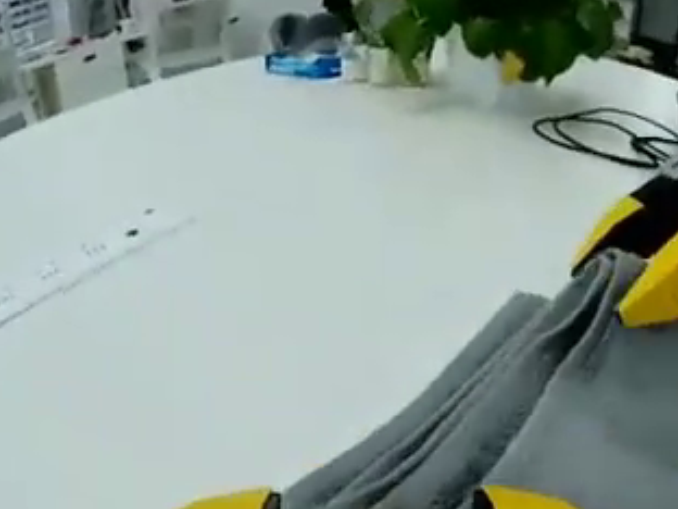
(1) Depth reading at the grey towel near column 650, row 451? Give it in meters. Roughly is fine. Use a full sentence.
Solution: The distance from the camera to the grey towel near column 650, row 451 is 0.12 m.
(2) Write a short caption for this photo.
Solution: Yellow-tipped grippers holding grey fabric
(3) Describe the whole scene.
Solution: Yellow-tipped grippers hold a folded piece of grey fabric over a large white table. A white power strip lies on the left of the table and a loosely coiled black cable on the right. Near the far edge are a leafy green plant and a small blue and white item, with white furniture in the background.
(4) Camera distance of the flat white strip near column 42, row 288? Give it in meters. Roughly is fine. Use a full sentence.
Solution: In this image, the depth of the flat white strip near column 42, row 288 is roughly 0.29 m.
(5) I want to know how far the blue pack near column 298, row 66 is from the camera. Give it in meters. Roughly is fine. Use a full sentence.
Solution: Looking through the camera, the blue pack near column 298, row 66 is about 0.78 m away.
